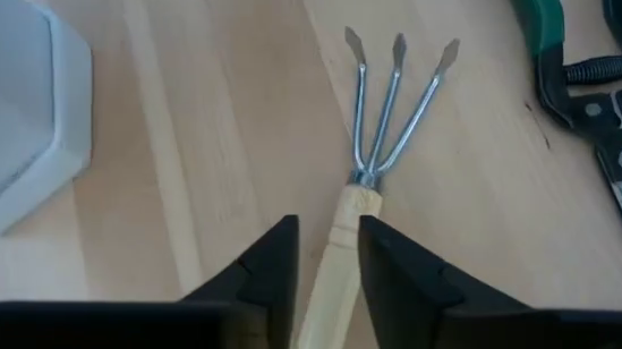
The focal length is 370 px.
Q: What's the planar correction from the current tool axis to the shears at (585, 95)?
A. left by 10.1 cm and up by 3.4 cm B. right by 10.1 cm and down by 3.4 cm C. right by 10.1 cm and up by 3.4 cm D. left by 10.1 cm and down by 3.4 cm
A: C
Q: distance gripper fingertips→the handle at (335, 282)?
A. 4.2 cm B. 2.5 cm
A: A
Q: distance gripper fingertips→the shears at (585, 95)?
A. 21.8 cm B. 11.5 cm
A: B
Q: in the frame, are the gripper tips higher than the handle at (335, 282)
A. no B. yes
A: B
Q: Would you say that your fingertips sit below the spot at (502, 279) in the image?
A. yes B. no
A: B
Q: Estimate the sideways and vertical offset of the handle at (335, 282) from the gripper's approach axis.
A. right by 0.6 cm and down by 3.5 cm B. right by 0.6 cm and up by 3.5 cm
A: A
